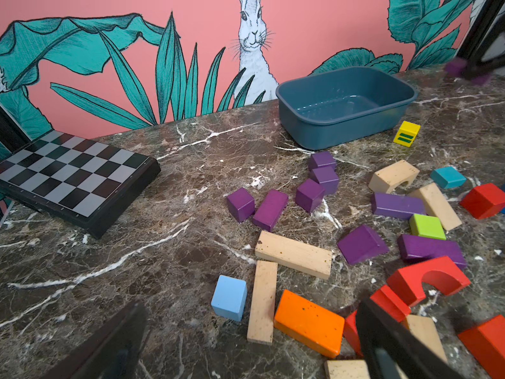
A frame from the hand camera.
- will need to grip the light blue cube near (230, 292), how wide is it
(1) 3.2cm
(2) 4.8cm
- 1
- Which sits closer to the camera, the dark blue storage bin or the tan block near (399, 173), in this frame?
(1) the tan block
(2) the dark blue storage bin
- 1
- From the camera, how far is the orange block near (303, 320)?
(1) 47.4cm
(2) 30.7cm
(3) 19.9cm
- 3
- how far away is the light blue cube near (230, 292) from the camera in this shot
(1) 14.4cm
(2) 21.7cm
- 2
